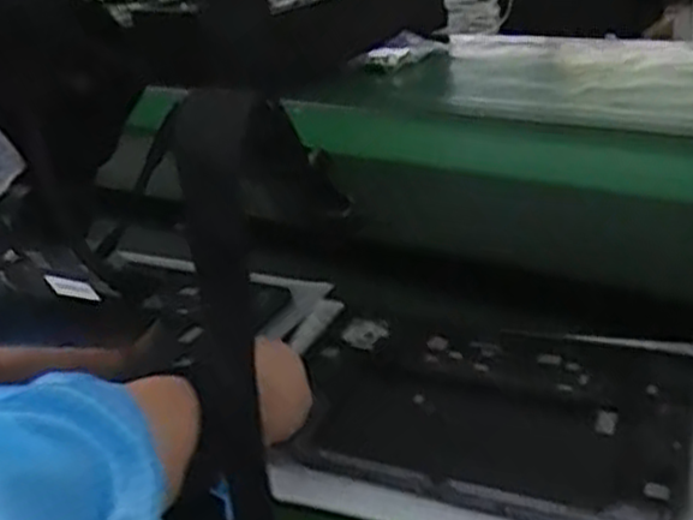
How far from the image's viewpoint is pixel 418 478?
1.662ft

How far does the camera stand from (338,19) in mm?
1277

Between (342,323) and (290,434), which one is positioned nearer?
(290,434)

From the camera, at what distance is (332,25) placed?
1274mm

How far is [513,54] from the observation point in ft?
4.153

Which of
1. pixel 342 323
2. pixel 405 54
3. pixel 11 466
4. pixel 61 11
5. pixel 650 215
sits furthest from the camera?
pixel 405 54

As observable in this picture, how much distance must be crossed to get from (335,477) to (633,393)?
0.195m

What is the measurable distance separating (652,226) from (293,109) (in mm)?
566

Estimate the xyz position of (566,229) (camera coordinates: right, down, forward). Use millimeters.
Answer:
(194, -26, 784)

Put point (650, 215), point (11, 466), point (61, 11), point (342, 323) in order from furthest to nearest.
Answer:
point (650, 215)
point (342, 323)
point (61, 11)
point (11, 466)

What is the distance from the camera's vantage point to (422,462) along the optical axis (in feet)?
1.707

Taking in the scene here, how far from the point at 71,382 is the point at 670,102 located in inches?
32.05

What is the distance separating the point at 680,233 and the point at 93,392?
21.53 inches

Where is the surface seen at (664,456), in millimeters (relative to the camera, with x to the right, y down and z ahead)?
(180, 112, 506)

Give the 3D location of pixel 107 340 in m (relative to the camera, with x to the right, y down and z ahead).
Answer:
(-0.101, 0.034, 0.394)

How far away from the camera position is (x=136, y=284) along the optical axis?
38.4 cm

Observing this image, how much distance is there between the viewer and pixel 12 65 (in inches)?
14.41

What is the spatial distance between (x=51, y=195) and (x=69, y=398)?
0.081 m

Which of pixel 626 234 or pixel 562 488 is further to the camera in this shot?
pixel 626 234

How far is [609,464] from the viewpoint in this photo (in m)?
0.506

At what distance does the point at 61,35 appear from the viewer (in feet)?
1.243

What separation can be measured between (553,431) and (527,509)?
0.068 metres

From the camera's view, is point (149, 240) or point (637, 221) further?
point (637, 221)
